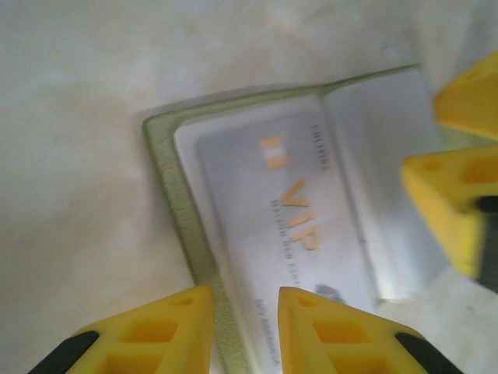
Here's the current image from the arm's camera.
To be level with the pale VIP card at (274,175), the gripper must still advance 3cm.
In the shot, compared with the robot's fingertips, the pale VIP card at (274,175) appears higher.
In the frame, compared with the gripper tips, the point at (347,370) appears lower.
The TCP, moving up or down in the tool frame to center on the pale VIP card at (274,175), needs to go 3cm up.
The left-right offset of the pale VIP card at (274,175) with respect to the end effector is 1cm right.
